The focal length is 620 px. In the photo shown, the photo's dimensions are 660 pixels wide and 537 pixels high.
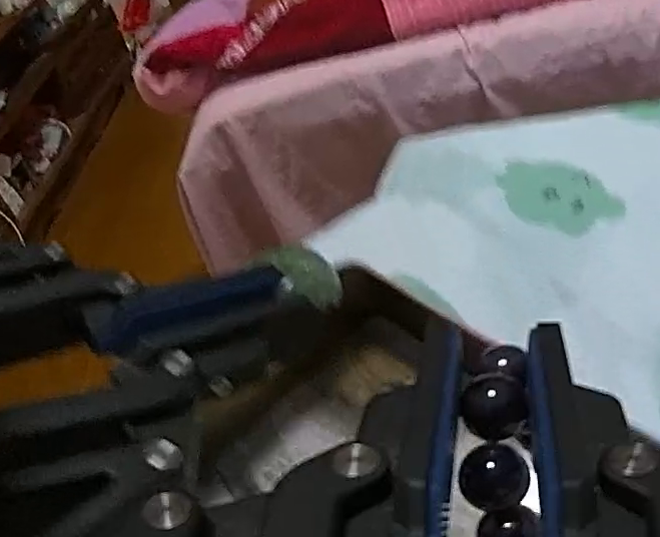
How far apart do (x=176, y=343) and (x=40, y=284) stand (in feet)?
0.142

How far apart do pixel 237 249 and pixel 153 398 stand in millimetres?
800

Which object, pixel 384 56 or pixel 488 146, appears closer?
pixel 488 146

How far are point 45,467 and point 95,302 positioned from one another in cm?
5.6

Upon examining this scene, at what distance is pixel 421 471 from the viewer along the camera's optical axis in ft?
0.264

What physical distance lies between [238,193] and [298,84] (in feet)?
0.592

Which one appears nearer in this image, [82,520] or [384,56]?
[82,520]

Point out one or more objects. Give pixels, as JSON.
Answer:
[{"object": "bangle", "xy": [311, 281]}, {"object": "dark purple bead bracelet", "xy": [492, 481]}]

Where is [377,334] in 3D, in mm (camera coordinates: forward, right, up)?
(255, 19, -27)

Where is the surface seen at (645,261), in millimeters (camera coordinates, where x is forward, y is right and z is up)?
(234, 131, 0)

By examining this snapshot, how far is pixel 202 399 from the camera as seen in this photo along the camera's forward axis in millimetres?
141

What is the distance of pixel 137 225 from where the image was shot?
155.9 cm

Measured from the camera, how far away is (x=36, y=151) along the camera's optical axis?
5.710ft

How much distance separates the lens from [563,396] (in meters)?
0.091

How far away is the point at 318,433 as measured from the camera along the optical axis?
0.238m

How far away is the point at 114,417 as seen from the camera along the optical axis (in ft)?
0.394

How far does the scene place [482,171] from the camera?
0.302 meters

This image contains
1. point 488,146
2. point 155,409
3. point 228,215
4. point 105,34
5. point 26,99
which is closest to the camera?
point 155,409
